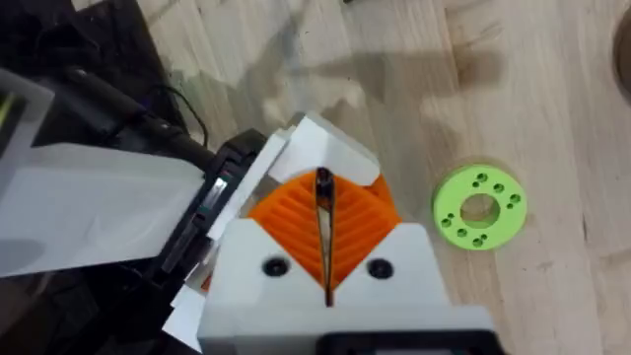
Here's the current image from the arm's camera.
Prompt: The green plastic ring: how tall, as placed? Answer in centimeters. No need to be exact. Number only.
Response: 2

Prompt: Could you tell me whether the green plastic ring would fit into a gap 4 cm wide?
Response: nope

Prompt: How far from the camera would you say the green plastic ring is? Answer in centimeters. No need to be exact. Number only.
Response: 36

